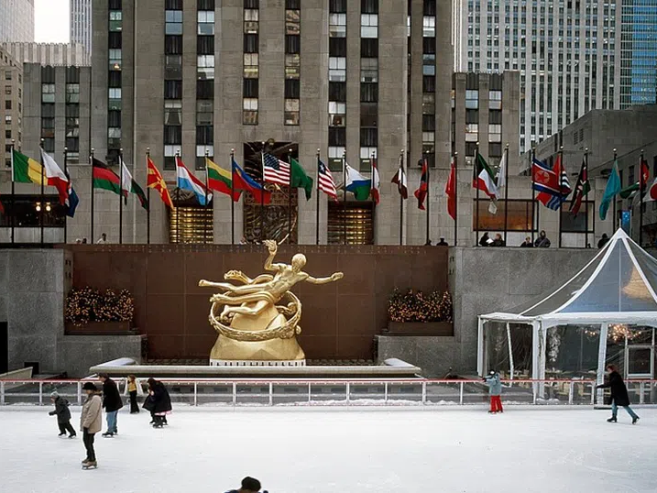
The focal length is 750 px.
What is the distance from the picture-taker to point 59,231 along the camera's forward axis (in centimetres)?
4843

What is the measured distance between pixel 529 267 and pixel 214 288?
12.5 m

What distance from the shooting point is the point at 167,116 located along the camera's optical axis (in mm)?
48660

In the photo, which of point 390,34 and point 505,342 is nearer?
point 505,342

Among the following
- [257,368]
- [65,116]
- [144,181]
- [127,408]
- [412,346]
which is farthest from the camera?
[65,116]

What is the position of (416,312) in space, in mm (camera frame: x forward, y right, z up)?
(29456, 3441, -2571)

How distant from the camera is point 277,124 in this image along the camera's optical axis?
47.2 metres

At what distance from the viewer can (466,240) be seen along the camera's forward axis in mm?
45687

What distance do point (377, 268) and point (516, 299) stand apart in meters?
5.52

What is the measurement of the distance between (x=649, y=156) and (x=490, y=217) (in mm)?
29074

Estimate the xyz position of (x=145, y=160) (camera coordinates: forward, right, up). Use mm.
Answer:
(47445, -11787, 5513)

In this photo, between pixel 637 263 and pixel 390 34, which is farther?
pixel 390 34

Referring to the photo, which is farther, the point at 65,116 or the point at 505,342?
the point at 65,116

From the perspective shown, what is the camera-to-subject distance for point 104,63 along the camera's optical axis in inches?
2416

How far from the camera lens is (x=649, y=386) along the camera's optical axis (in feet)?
70.0

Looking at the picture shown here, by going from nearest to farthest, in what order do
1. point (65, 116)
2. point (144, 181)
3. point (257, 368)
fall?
1. point (257, 368)
2. point (144, 181)
3. point (65, 116)

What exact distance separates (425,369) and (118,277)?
12658 mm

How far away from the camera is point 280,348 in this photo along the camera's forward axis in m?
25.1

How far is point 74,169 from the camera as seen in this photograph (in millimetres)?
45406

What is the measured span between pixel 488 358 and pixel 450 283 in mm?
3592

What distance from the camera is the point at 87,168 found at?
45.0 meters

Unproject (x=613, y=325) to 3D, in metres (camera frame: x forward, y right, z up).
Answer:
(24.16, 9.04, -2.52)

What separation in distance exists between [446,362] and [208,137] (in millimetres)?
26099
